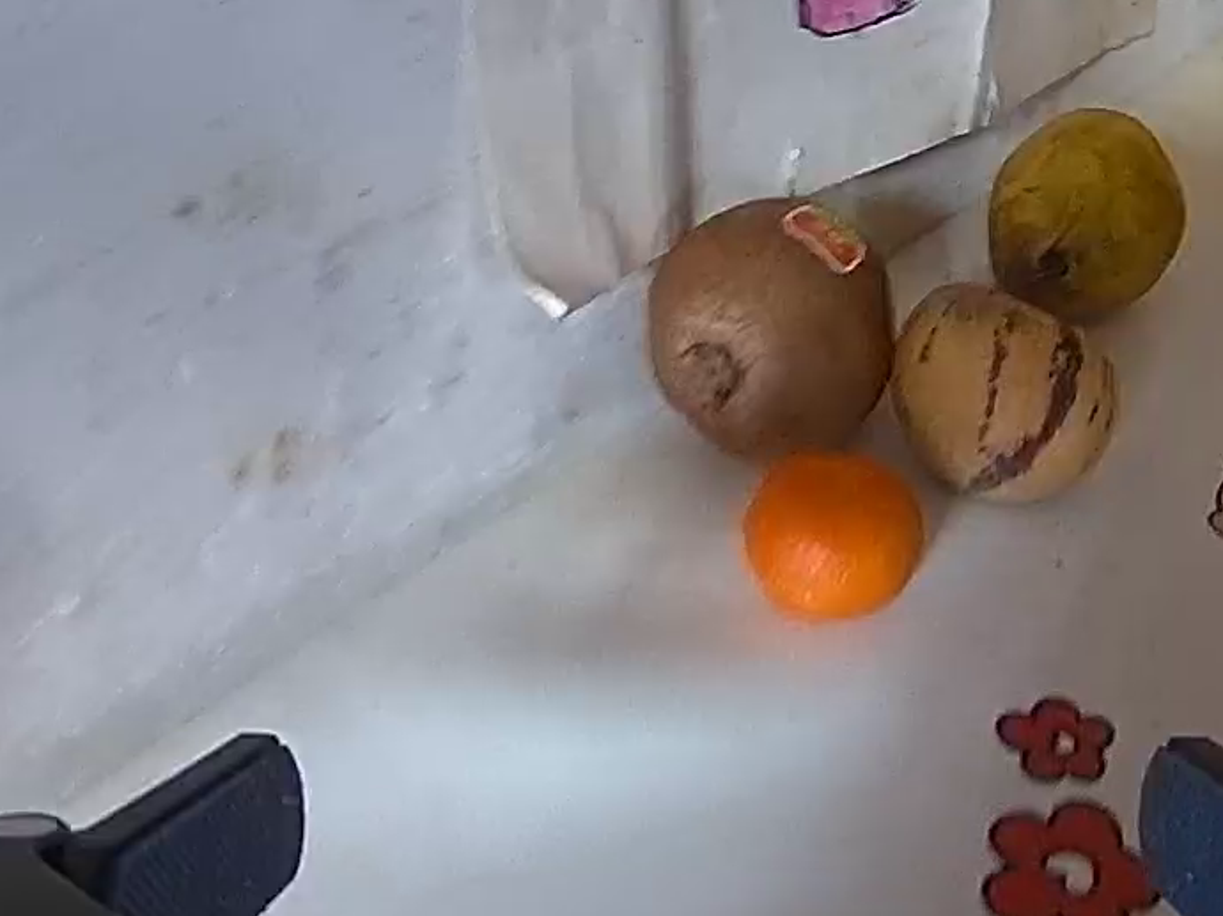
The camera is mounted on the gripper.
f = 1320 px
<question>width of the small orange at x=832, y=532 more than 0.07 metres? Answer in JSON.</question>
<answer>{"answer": false}</answer>
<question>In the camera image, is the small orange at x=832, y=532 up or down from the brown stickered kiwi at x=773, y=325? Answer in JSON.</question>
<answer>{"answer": "down"}</answer>
